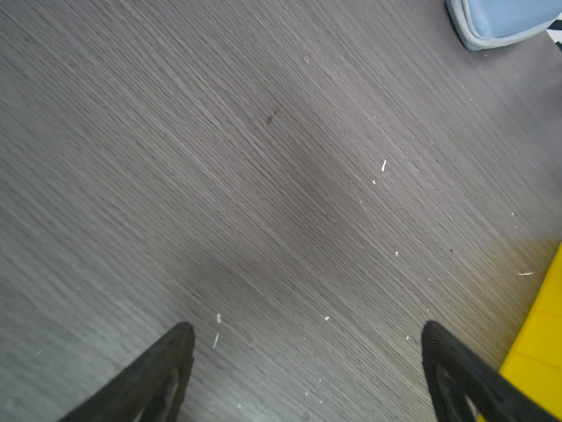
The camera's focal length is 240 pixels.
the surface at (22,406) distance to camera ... 11.3 cm
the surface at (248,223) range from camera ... 15.2 cm
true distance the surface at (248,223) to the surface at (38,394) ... 11.8 cm
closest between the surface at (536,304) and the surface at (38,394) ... the surface at (38,394)
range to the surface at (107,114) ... 14.0 cm
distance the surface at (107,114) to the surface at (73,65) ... 3.0 cm
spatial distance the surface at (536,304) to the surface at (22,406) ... 37.8 cm
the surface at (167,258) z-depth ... 13.7 cm
